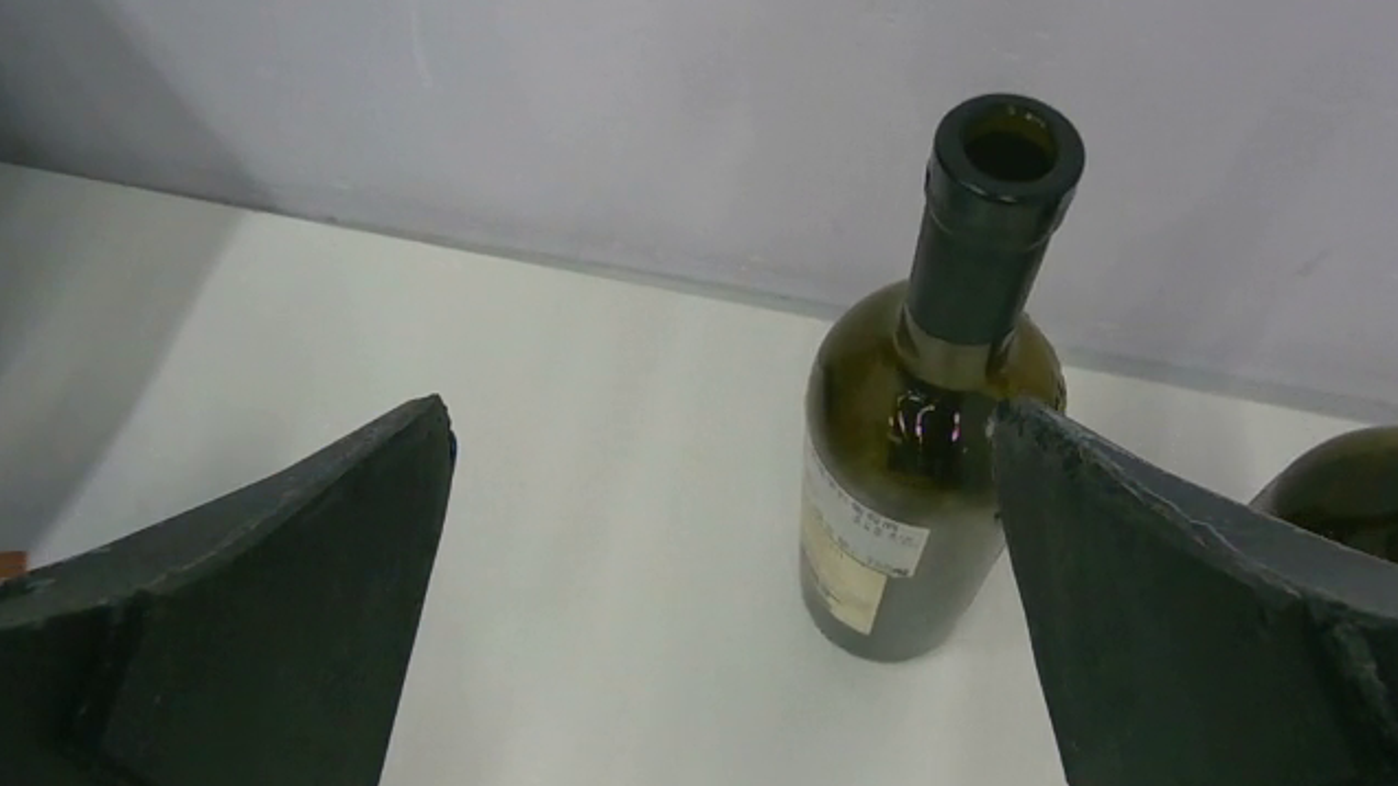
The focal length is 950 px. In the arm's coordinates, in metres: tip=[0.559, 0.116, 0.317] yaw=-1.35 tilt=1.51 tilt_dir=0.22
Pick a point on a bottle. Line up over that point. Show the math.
Bottle: at (936, 350)
Going straight down, the gripper lands at: (750, 767)
Offset right in the image ~ 0.051 m
Offset up in the image ~ 0.055 m
Image right, in the arm's axes = (cos(yaw), sin(yaw)) = (cos(-1.35), sin(-1.35)) = (0.219, -0.976)
Image up, in the arm's axes = (-sin(yaw), cos(yaw)) = (0.976, 0.219)
Move = offset right * image right + offset up * image up = 0.051 * (0.219, -0.976) + 0.055 * (0.976, 0.219) = (0.065, -0.038) m
Target = tip + move = (0.559, 0.116) + (0.065, -0.038) = (0.624, 0.078) m
Length of the move = sqrt(0.065**2 + (-0.038)**2) = 0.075 m
Lined up before the move (within 0.02 m)? 0.075 >= 0.02, so no
